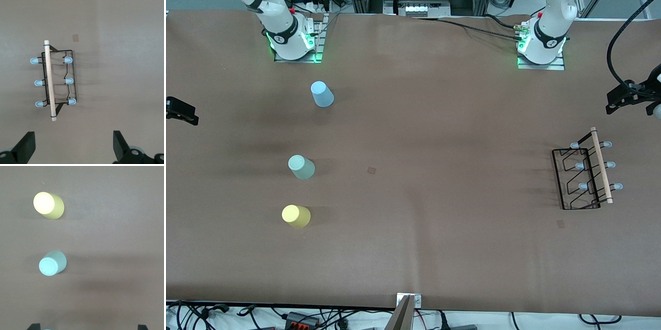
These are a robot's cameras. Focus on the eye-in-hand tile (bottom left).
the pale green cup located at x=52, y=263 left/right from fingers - 5.1 inches to the left
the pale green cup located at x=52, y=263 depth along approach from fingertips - 12.4 inches
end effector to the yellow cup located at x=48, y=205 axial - 11.7 inches
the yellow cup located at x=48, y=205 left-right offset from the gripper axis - 5.0 inches to the left
